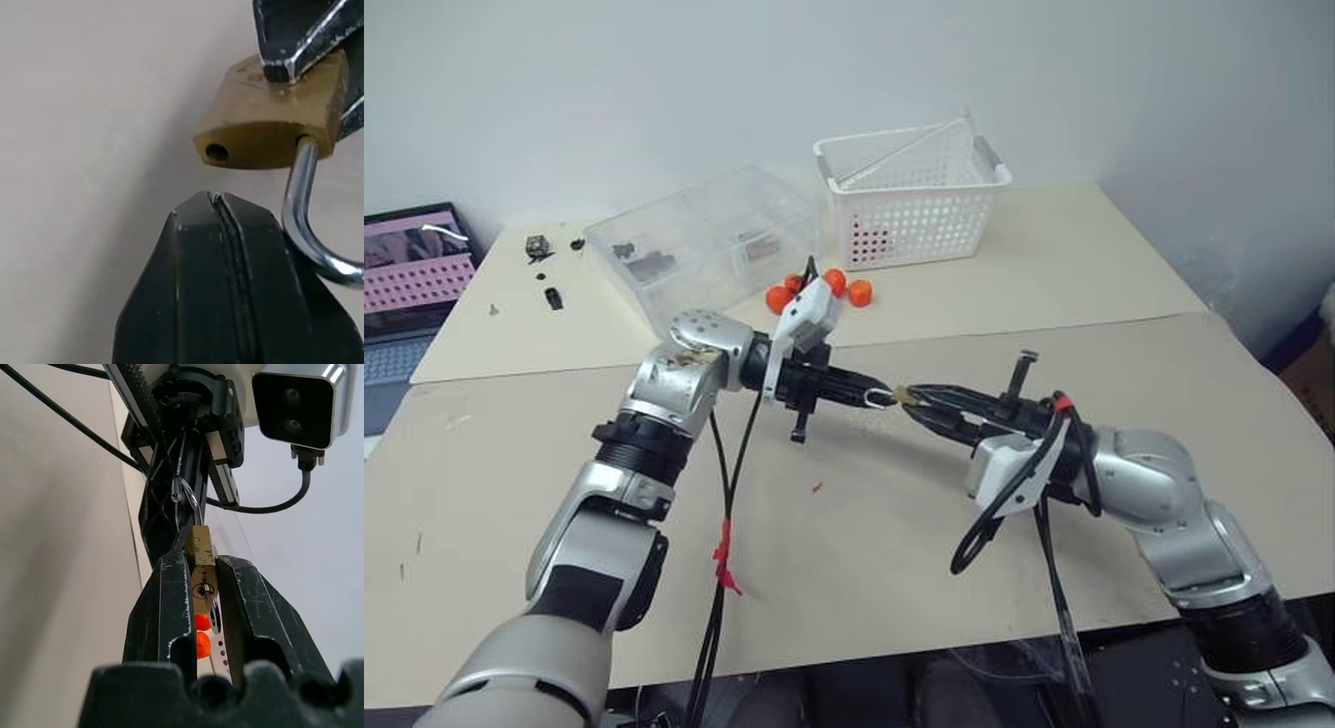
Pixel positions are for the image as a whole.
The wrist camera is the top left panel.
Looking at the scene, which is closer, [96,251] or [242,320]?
[242,320]

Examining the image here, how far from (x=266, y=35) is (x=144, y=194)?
18.2cm

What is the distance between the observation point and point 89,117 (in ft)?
1.005

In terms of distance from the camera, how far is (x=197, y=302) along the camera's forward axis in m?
0.065

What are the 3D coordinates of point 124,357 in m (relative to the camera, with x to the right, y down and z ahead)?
(-0.007, 0.021, 0.062)

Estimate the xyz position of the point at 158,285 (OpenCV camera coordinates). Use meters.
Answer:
(-0.003, 0.014, 0.070)

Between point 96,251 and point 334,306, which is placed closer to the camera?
point 334,306

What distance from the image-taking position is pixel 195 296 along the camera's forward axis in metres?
0.066

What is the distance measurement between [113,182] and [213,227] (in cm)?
19.6

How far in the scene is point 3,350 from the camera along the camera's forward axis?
19.8 cm

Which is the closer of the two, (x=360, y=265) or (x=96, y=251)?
(x=360, y=265)

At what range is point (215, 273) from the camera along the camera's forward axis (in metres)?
0.069

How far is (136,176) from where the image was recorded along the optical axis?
275mm

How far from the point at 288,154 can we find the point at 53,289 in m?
0.159

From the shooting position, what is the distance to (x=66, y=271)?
227 mm

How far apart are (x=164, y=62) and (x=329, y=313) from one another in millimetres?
313

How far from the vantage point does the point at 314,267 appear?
0.073 metres

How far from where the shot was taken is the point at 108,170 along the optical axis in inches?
10.86

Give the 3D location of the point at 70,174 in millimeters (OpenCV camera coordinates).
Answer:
(-57, -3, 269)

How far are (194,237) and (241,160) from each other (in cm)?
2.0

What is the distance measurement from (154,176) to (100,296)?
78 mm
